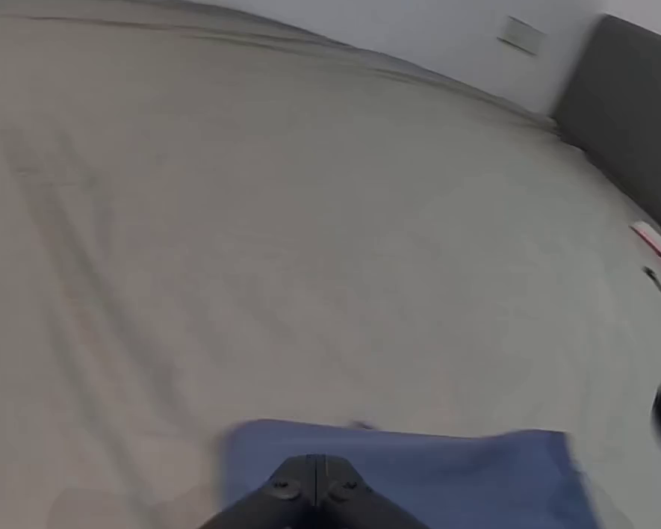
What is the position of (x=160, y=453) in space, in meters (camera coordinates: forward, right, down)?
(0.208, -0.094, 0.105)

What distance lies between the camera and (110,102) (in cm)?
49.1

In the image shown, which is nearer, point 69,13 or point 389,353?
point 389,353

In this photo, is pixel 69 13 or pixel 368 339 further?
pixel 69 13

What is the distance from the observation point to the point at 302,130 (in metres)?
0.590

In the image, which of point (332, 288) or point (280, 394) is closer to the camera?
point (280, 394)

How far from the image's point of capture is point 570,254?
1.931 feet

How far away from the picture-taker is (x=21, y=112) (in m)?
0.414

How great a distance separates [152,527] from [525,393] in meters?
0.306

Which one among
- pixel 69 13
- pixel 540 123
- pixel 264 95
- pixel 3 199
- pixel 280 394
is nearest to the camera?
pixel 280 394

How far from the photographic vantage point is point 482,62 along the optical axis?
133.0 centimetres

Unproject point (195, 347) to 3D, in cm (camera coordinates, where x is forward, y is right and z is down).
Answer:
(26.9, -9.0, 5.5)

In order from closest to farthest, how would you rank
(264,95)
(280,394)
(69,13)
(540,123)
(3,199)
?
1. (280,394)
2. (3,199)
3. (264,95)
4. (69,13)
5. (540,123)

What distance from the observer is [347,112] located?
2.331 feet

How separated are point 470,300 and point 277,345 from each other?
0.212 meters

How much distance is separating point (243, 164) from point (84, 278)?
0.792 feet

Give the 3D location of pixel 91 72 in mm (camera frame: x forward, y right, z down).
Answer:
(551, -370, -304)

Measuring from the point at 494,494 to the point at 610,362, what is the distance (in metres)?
0.275

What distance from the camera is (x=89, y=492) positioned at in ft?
0.576

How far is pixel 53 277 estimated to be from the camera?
26.7 centimetres

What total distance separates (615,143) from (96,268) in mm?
1462

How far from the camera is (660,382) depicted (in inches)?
16.64

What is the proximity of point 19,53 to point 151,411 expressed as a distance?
2.319 ft
